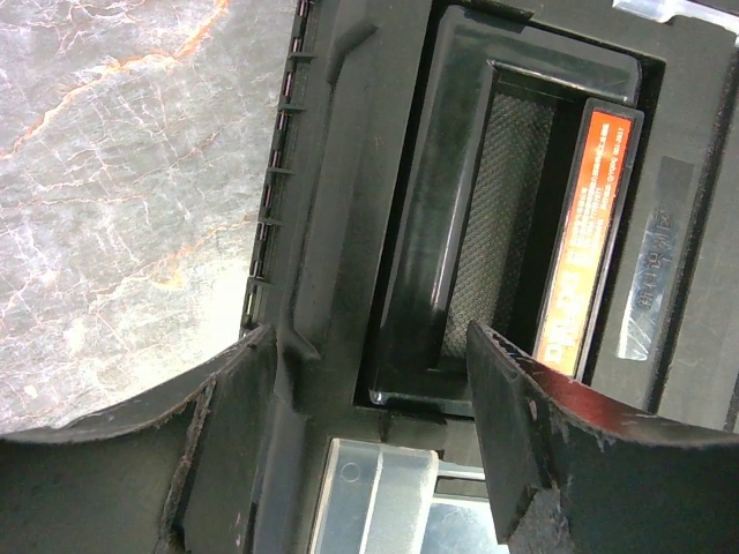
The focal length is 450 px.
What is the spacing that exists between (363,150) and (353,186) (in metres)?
0.01

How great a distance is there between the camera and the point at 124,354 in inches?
12.78

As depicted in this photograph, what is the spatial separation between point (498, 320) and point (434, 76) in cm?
8.2

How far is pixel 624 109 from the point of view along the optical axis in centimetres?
14.4

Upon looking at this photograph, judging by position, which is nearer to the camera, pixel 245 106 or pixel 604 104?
pixel 604 104

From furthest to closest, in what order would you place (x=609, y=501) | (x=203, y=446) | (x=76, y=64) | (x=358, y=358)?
(x=76, y=64), (x=358, y=358), (x=203, y=446), (x=609, y=501)

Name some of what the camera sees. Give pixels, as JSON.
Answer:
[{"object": "clear lid", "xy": [370, 498]}]

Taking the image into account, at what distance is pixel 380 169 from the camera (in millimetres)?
137

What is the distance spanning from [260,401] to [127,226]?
245 mm

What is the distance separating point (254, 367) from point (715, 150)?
0.17 m

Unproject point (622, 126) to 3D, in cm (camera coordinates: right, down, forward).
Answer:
(8.0, -4.9, 14.5)

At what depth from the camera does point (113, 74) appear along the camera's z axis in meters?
0.30

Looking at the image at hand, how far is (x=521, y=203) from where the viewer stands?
0.502 feet

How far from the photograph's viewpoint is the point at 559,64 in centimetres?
13.9

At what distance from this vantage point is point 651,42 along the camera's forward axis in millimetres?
142

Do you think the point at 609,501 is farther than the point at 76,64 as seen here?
No

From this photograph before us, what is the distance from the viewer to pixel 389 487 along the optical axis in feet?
0.47

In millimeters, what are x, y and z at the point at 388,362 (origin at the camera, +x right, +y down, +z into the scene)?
(4, 27, 142)
